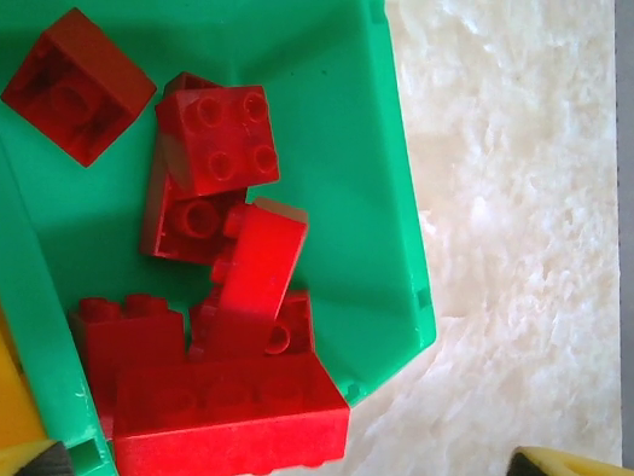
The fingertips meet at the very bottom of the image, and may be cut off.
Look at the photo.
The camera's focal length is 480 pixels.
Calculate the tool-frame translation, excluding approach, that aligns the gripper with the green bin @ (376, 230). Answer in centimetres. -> It's 2.9 cm to the right and 2.3 cm up.
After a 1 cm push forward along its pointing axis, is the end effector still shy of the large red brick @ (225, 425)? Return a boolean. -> True
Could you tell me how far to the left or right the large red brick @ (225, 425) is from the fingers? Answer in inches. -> That's 0.6 in to the left.
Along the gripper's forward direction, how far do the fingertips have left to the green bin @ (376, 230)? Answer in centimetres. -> Looks like 7.8 cm.
